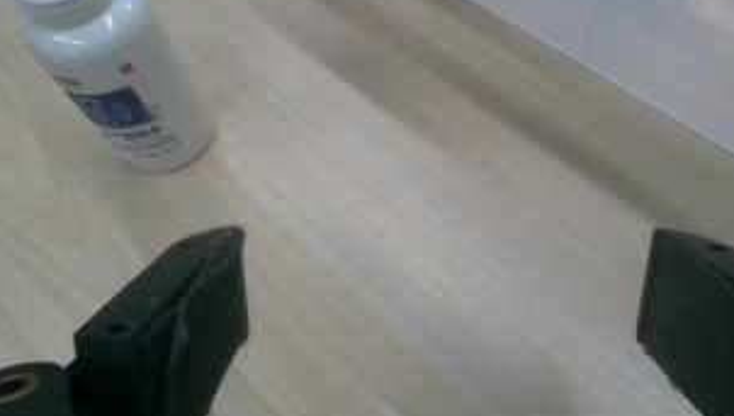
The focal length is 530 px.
what depth is the spot at x=603, y=76 at
Report lengths in m. 0.171
Depth estimate for the spot at x=409, y=37, please. Report lengths in m. 0.185
Give the depth of the spot at x=52, y=105 relative to the camera. Report lengths in m. 0.185
The spot at x=288, y=208 vs the spot at x=421, y=334: is the first one nearer the camera? Return a boolean. False
What's the distance to the spot at x=356, y=305 from the camera position? Report lengths in m. 0.143
How far is the spot at x=516, y=45 from me, looking through this camera? Report lengths in m. 0.180
Based on this photo, what's the distance between the spot at x=52, y=105 and the spot at x=409, y=37? Report lengths in m. 0.124
What is the distance between the spot at x=356, y=305 and the spot at x=288, y=208, measured point to point? Report lengths in m. 0.037
